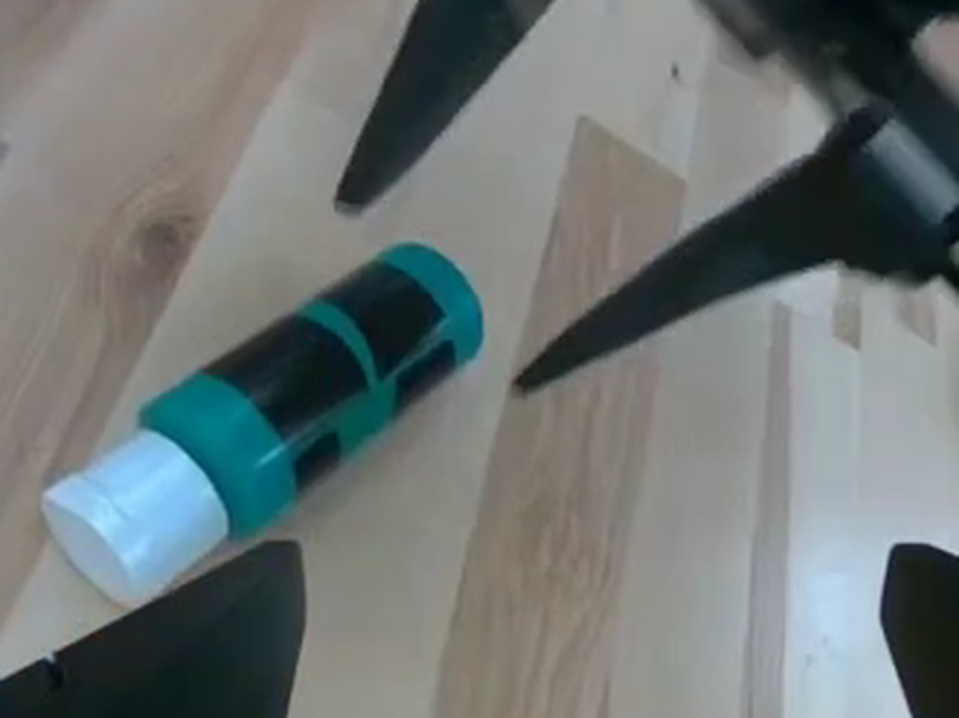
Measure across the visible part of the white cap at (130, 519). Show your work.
True span ≈ 3.0 cm
Endpoints: (74, 565), (196, 467)
Apparent span = √((196 − 74)² + (565 − 467)²) = 156 px
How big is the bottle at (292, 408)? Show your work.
True span ≈ 10.2 cm
Endpoints: (68, 554), (473, 292)
Apparent span = √((473 − 68)² + (554 − 292)²) = 482 px
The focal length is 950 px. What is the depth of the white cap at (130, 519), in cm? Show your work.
Depth = focal length × true span / apparent span = 950 × 3.0 / 156 = 18.3 cm
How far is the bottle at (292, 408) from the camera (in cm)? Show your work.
Depth = focal length × true span / apparent span = 950 × 10.2 / 482 = 20.1 cm
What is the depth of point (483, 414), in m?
0.250
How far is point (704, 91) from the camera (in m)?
0.357
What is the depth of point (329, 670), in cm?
20.4
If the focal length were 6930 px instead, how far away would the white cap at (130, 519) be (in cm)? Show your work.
Depth = focal length × true span / apparent span = 6930 × 3.0 / 156 = 133.3 cm
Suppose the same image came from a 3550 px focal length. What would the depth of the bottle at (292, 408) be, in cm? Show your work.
Depth = focal length × true span / apparent span = 3550 × 10.2 / 482 = 75.1 cm
